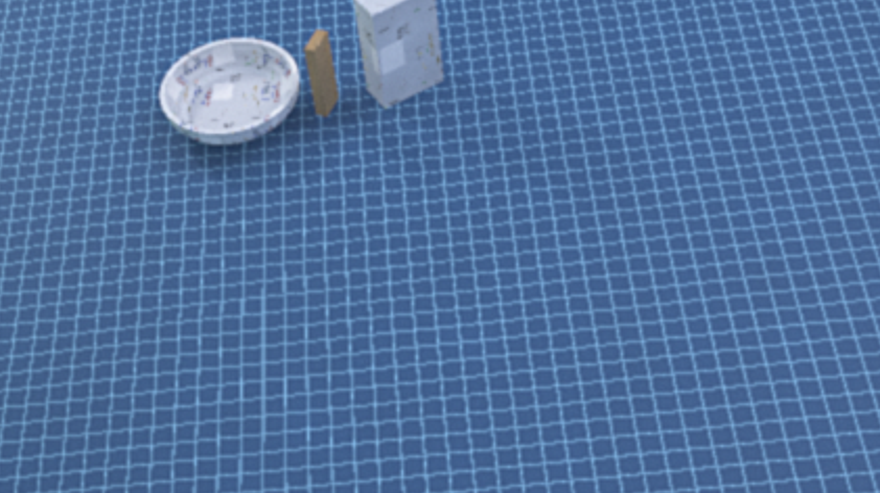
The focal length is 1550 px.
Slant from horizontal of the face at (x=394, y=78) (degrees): 90
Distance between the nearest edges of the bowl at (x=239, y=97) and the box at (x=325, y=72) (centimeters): 1.0
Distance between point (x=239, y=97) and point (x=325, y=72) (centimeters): 7.5
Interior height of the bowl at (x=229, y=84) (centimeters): 2.0
